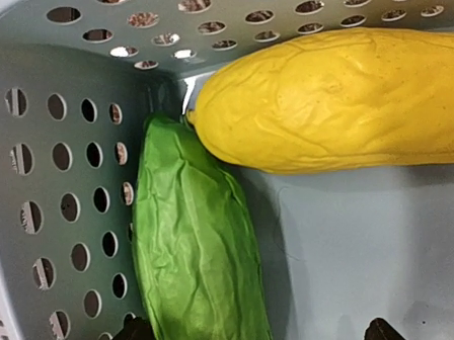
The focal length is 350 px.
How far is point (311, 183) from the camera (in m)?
0.131
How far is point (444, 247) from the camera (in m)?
0.125
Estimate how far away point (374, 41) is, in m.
0.085
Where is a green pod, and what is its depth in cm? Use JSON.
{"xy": [194, 245], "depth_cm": 9.8}
